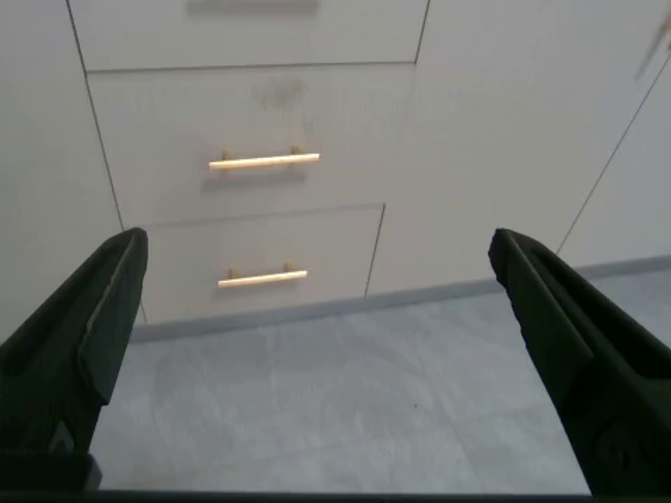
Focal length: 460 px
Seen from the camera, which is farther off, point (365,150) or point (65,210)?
Farther: point (365,150)

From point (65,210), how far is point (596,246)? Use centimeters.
Straight line: 107.3 cm.

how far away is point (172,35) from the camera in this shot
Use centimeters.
Close to 49.3 cm.

